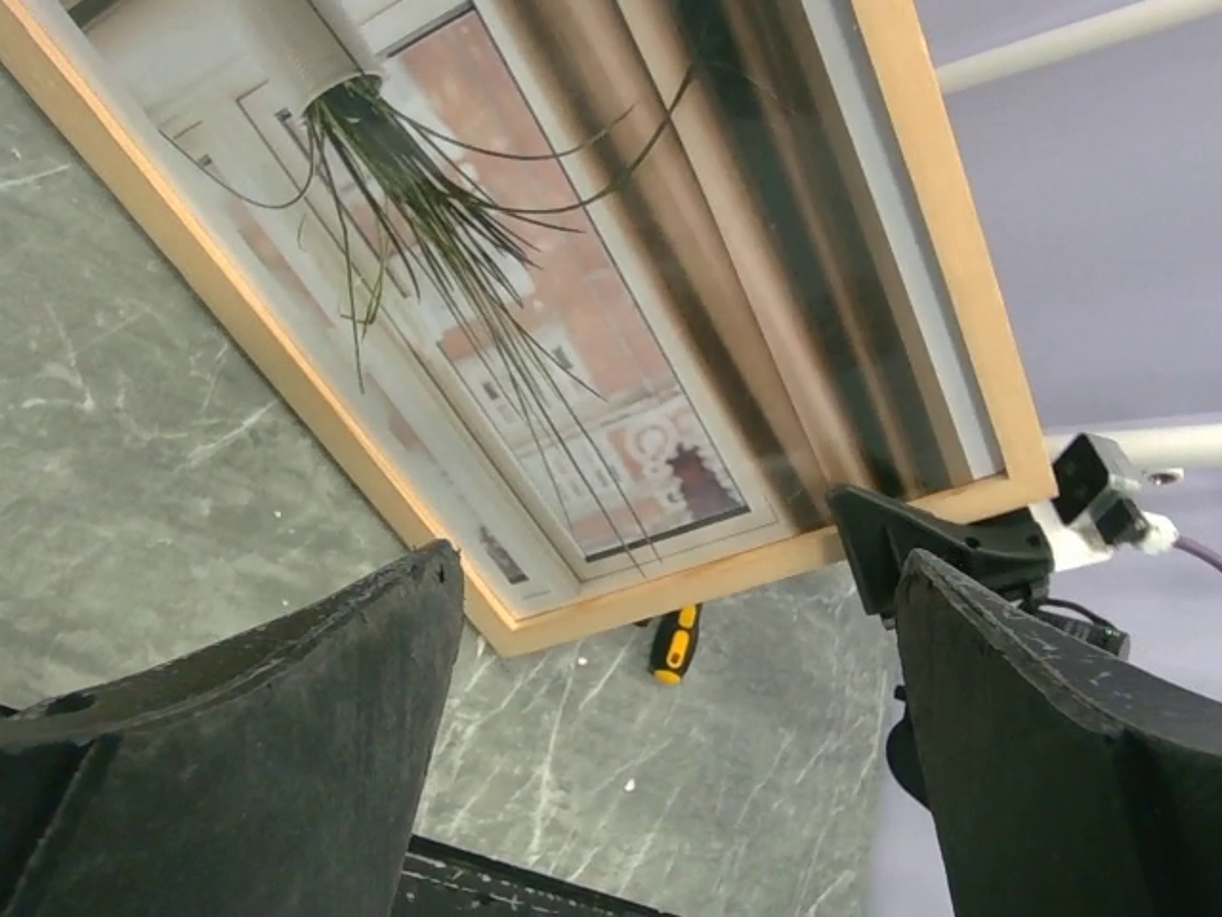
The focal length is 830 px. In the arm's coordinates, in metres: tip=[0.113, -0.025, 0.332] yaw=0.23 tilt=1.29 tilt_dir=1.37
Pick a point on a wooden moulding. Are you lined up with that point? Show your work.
Wooden moulding: pixel (77, 113)
Where the gripper would land if lowered vertically: (39, 581)
Error right in the picture ≈ -0.017 m (measured parallel to the ground, though from here the point appears right of the landing spot)
Error up in the picture ≈ 0.194 m
Picture right, in the arm's axes = (cos(yaw), sin(yaw)) = (cos(0.23), sin(0.23)) = (0.974, 0.228)
Picture up, in the arm's axes = (-sin(yaw), cos(yaw)) = (-0.228, 0.974)
Move = error right × picture right + error up × picture up = -0.017 × (0.974, 0.228) + 0.194 × (-0.228, 0.974) = (-0.061, 0.185) m
New position = tip + move = (0.113, -0.025) + (-0.061, 0.185) = (0.052, 0.160) m
Distance to move = √((-0.061)² + 0.185²) = 0.195 m
Lined up (within 0.02 m)? 0.195 ≥ 0.02, so no
